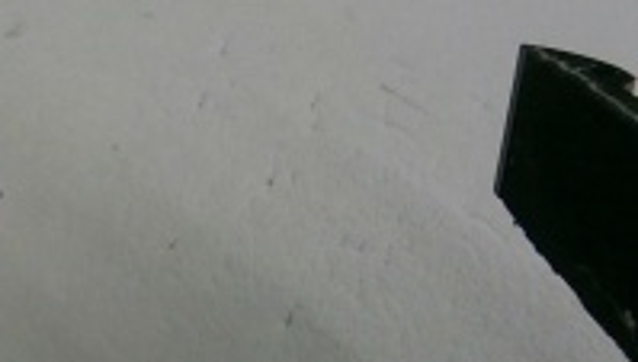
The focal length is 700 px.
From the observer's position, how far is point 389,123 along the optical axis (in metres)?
0.179

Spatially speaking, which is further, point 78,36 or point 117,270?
point 78,36

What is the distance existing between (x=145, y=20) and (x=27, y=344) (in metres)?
0.092

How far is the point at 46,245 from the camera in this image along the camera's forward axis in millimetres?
143

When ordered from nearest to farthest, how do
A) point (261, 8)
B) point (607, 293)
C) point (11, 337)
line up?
point (607, 293)
point (11, 337)
point (261, 8)

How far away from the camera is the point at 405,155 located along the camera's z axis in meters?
0.175

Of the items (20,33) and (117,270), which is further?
(20,33)

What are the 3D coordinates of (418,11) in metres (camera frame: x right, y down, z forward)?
(0.027, -0.049, 0.204)

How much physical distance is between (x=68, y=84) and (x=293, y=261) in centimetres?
7.0

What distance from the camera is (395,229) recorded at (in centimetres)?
16.3

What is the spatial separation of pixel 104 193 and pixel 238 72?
4.9 cm

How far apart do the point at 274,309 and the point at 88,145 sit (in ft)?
0.188

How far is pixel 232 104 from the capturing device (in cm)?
17.3

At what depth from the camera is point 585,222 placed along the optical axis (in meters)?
0.100

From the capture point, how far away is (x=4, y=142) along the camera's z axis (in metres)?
0.153

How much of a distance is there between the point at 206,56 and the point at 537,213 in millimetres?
100

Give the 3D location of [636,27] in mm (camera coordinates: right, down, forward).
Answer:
(90, -45, 217)

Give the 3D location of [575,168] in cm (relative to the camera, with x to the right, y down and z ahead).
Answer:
(3.4, -0.2, 10.1)

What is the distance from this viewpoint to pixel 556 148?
0.343ft

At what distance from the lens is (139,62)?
0.174 metres

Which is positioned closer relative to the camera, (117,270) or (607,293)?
(607,293)

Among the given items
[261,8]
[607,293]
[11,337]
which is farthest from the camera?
[261,8]

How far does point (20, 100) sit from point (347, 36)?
0.089 meters
